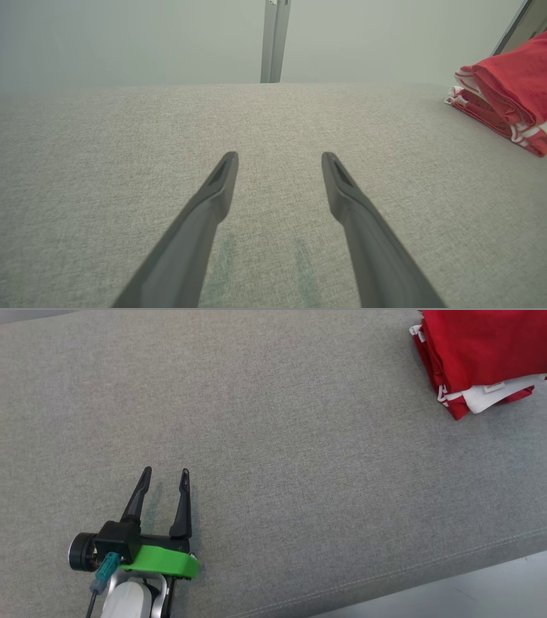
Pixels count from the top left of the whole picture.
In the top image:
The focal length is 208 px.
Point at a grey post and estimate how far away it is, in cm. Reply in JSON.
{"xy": [274, 42], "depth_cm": 60.2}
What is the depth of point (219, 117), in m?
0.241
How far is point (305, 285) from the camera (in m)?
0.120
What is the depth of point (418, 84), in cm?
46.0
